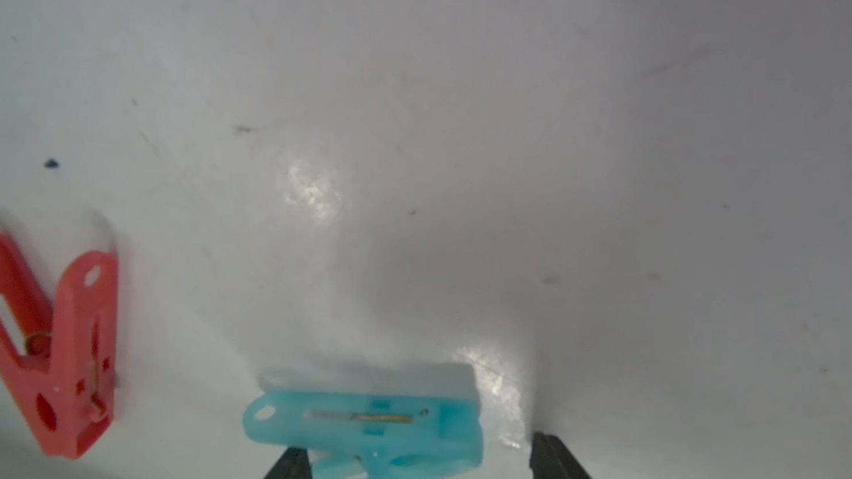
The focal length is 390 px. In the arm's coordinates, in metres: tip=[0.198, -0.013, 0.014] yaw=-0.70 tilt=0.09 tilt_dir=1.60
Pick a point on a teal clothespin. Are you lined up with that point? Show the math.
Teal clothespin: pixel (397, 442)
Spot straight below the gripper: (409, 449)
Gap right in the picture ~ -0.003 m
Gap up in the picture ~ 0.002 m
Picture right, in the arm's axes = (cos(yaw), sin(yaw)) = (cos(-0.70), sin(-0.70)) = (0.765, -0.644)
Picture up, in the arm's axes = (-sin(yaw), cos(yaw)) = (0.644, 0.765)
Move = gap right * picture right + gap up * picture up = -0.003 * (0.765, -0.644) + 0.002 * (0.644, 0.765) = (-0.001, 0.003) m
New position = tip + move = (0.198, -0.013) + (-0.001, 0.003) = (0.197, -0.010) m
Length of the move = sqrt((-0.001)**2 + 0.003**2) = 0.003 m
Lined up (within 0.02 m)? 0.003 < 0.02, so yes
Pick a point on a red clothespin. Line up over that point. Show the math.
Red clothespin: pixel (58, 370)
Spot straight below the gripper: (409, 449)
Gap right in the picture ~ -0.078 m
Gap up in the picture ~ 0.024 m
Picture right, in the arm's axes = (cos(yaw), sin(yaw)) = (cos(-0.70), sin(-0.70)) = (0.765, -0.644)
Picture up, in the arm's axes = (-sin(yaw), cos(yaw)) = (0.644, 0.765)
Move = gap right * picture right + gap up * picture up = -0.078 * (0.765, -0.644) + 0.024 * (0.644, 0.765) = (-0.044, 0.069) m
New position = tip + move = (0.198, -0.013) + (-0.044, 0.069) = (0.154, 0.056) m
Length of the move = sqrt((-0.044)**2 + 0.069**2) = 0.082 m
Lined up before moving (within 0.02 m)? 0.082 >= 0.02, so no
